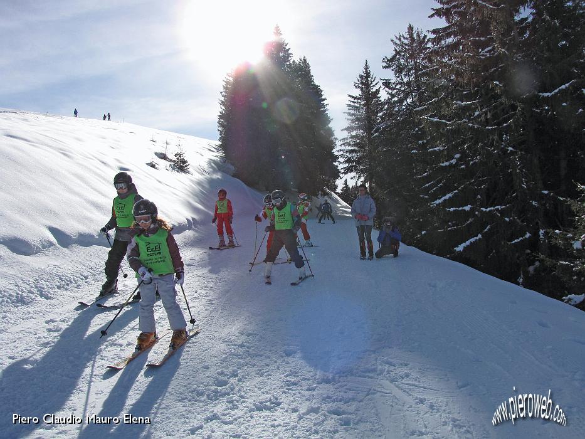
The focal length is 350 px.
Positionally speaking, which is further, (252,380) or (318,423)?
(252,380)

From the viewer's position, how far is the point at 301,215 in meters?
12.5

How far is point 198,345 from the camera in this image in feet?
14.8

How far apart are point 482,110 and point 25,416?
13713mm

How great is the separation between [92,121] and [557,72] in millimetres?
42336

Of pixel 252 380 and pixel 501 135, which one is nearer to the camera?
pixel 252 380

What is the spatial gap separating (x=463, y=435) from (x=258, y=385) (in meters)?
1.89

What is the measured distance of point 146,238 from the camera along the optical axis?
457cm

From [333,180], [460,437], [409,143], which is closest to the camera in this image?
[460,437]

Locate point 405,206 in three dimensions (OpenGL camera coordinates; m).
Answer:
(7.27, 0.83, -22.48)

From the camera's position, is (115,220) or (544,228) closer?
(115,220)

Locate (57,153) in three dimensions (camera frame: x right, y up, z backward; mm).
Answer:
(-8921, 2486, -13250)

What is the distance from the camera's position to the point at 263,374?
3.77m

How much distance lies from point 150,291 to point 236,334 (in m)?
1.27

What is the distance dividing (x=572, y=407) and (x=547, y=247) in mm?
9313

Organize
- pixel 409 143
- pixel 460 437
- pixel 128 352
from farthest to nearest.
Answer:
pixel 409 143, pixel 128 352, pixel 460 437

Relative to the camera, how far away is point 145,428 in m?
2.98

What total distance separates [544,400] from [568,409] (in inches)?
7.4

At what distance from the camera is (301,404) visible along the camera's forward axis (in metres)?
3.23

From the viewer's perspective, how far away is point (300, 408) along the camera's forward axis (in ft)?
10.4

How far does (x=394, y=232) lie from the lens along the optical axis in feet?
35.2

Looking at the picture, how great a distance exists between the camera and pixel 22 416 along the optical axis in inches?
122

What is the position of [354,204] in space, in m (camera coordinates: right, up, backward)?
(1.87, 0.45, -10.55)
